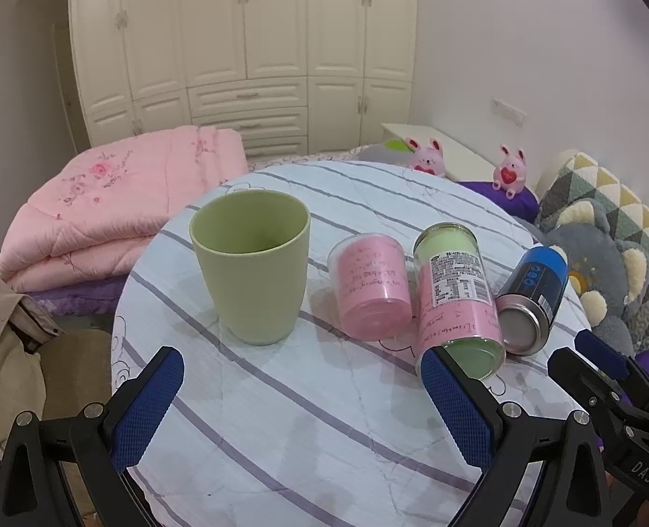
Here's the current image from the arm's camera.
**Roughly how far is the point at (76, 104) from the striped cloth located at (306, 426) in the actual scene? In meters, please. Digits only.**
3.698

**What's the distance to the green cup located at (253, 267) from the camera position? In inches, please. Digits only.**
6.3

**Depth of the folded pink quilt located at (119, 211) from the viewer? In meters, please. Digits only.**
0.653

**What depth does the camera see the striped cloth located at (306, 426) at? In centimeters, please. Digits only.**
17.2

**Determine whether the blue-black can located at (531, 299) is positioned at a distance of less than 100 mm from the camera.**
No.

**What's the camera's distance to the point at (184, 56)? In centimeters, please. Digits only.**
131.2

